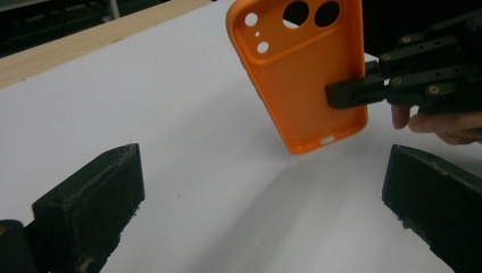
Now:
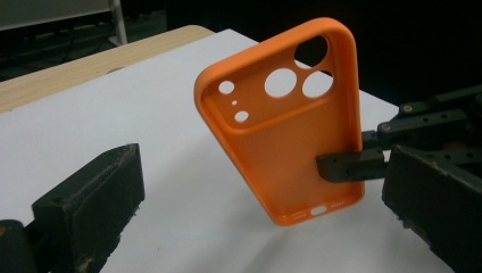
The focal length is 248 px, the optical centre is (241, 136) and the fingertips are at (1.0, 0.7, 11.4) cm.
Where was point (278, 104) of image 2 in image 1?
[293, 35]
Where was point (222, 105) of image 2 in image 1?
[247, 36]
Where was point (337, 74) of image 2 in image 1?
[343, 4]
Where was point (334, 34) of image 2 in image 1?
out of view
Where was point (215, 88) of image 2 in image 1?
[242, 20]
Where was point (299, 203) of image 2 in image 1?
[311, 133]
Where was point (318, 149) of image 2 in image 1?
[327, 78]
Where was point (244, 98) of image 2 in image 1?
[266, 29]
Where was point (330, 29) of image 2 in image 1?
out of view
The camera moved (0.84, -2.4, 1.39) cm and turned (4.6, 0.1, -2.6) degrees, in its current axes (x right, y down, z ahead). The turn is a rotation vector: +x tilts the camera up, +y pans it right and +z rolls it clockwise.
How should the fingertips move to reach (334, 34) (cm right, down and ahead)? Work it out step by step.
In image 1: out of view, so can't triangulate
Depth by eye ≈ 10.8 cm
Right of the camera = (x - centre x) · depth / focal length = (334 - 241) · 10.8 / 248 = 4.1 cm
Down from the camera = (y - centre y) · depth / focal length = (34 - 136) · 10.8 / 248 = -4.4 cm
From the fingertips = (right, down, depth) - fingertips = (4.1, -4.4, 10.8) - (1.0, 0.7, 11.4) = (3.1, -5.1, -0.6) cm
Would the fingertips close on that exact spot? no
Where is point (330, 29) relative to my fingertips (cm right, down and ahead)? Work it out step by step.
In image 1: out of view, so can't triangulate
Depth by eye ≈ 10.5 cm
Right of the camera = (x - centre x) · depth / focal length = (330 - 241) · 10.5 / 248 = 3.8 cm
Down from the camera = (y - centre y) · depth / focal length = (29 - 136) · 10.5 / 248 = -4.5 cm
From the fingertips = (right, down, depth) - fingertips = (3.8, -4.5, 10.5) - (1.0, 0.7, 11.4) = (2.8, -5.2, -0.9) cm
Would the fingertips close on that exact spot? no
